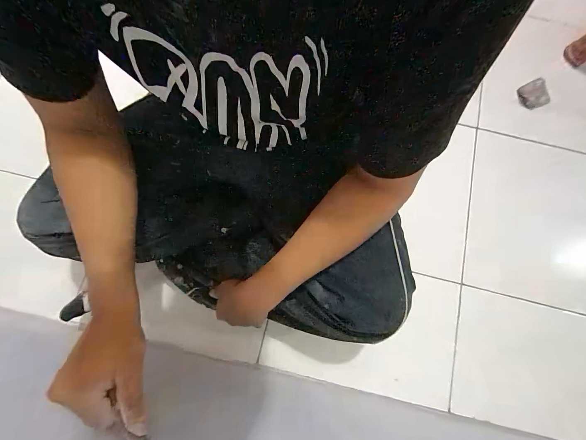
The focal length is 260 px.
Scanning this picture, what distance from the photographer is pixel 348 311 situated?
0.377 meters

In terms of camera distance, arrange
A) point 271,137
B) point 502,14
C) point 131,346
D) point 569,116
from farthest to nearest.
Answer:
point 569,116
point 271,137
point 131,346
point 502,14

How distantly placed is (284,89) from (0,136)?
761 millimetres

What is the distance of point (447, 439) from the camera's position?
51.1 centimetres

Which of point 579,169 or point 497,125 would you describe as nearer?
point 579,169

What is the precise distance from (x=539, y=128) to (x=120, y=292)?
5.165 ft

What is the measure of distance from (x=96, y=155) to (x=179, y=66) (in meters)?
0.163

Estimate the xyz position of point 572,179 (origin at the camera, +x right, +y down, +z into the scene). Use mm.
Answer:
(1007, -146, 930)

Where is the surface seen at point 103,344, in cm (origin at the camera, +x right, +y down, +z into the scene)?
(-20.3, 13.4, 27.6)

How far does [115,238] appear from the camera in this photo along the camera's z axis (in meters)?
0.332

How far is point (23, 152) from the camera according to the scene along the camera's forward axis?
2.052 ft

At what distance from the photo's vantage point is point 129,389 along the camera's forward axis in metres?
0.270

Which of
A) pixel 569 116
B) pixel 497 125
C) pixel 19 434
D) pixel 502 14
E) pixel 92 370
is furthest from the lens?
pixel 497 125

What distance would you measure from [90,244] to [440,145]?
43.2 centimetres

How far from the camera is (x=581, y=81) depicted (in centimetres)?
101.5

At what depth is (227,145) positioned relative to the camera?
42.3cm

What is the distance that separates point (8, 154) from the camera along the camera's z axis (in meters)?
0.611

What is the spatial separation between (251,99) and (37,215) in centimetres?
36.4

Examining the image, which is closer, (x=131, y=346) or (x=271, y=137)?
(x=131, y=346)

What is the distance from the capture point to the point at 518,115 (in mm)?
1230

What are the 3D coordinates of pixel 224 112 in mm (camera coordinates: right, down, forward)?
(-94, -148, 354)

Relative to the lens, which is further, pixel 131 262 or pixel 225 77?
pixel 131 262

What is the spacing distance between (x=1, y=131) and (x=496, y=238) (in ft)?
6.424
